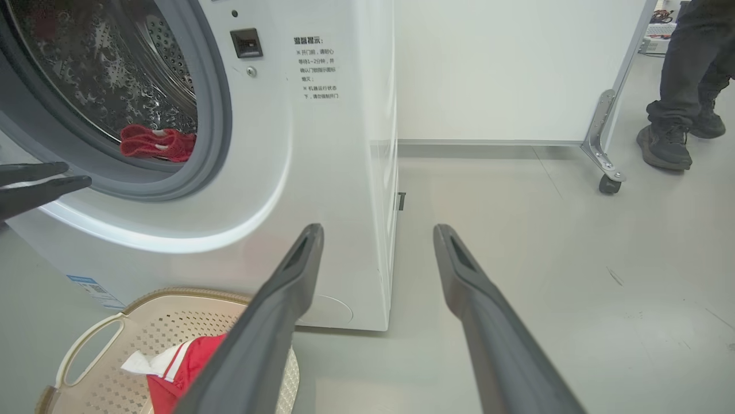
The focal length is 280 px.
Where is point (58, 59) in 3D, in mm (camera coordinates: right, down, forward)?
(-413, -196, 357)

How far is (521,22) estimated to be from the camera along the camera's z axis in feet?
2.030

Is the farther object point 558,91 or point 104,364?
point 558,91

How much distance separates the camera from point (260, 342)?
0.202 ft

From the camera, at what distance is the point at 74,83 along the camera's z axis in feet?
1.222

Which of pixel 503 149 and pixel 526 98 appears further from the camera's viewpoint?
pixel 503 149

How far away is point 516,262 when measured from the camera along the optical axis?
564 mm

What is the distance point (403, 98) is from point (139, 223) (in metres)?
0.654

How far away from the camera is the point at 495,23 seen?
0.628 metres

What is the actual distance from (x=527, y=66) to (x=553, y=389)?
81.2cm

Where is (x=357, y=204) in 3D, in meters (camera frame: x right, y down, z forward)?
(-0.008, 0.000, 0.278)

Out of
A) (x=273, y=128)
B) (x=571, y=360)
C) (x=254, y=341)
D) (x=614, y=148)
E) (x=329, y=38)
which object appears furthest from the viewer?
(x=614, y=148)

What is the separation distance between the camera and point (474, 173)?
812 mm

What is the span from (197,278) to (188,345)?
0.091 metres

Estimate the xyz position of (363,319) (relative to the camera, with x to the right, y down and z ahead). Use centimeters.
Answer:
(-0.4, 17.4, 42.7)

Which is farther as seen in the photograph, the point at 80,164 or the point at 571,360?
the point at 571,360

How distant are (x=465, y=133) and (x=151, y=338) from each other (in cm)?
83.8

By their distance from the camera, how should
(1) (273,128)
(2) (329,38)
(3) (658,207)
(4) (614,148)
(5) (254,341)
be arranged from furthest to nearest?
(4) (614,148), (3) (658,207), (1) (273,128), (2) (329,38), (5) (254,341)

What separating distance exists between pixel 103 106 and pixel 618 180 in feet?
3.444

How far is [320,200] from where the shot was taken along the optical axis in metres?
0.280

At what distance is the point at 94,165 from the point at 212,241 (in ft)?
0.540

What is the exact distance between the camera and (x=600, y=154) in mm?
751

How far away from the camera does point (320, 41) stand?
0.189 metres
